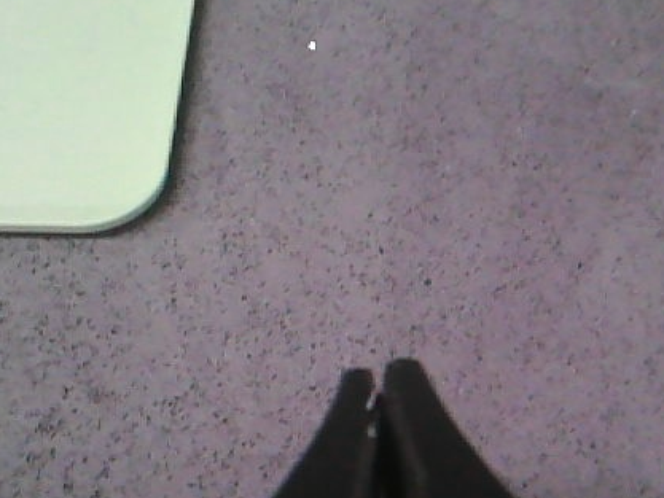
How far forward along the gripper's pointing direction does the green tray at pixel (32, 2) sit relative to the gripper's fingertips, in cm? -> 35.6
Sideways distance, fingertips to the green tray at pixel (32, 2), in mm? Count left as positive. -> 198
